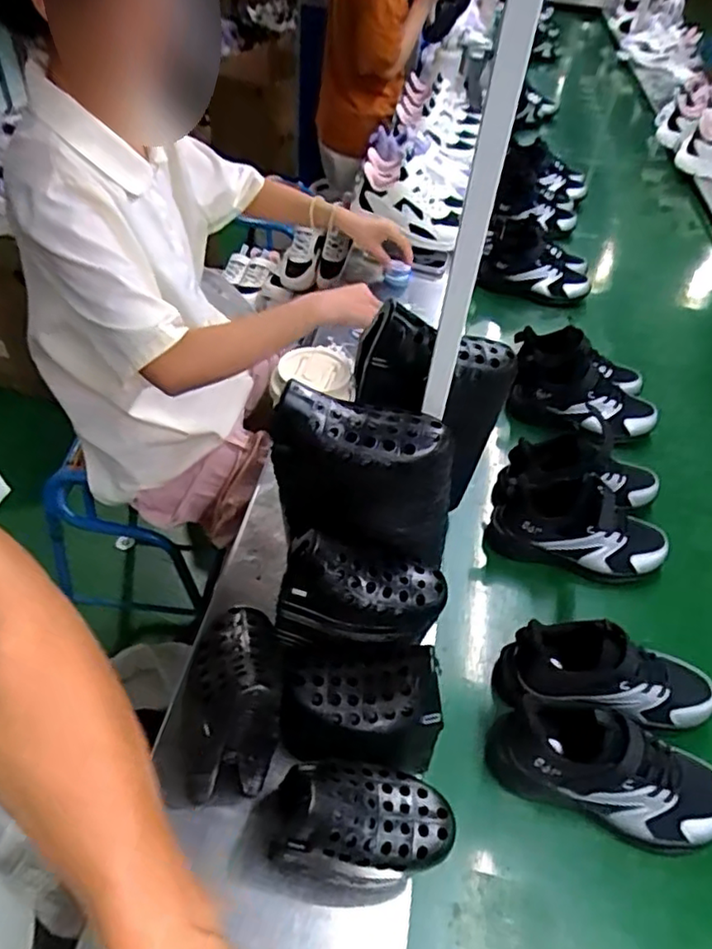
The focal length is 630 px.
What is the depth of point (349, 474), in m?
0.522
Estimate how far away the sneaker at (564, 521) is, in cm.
76.0
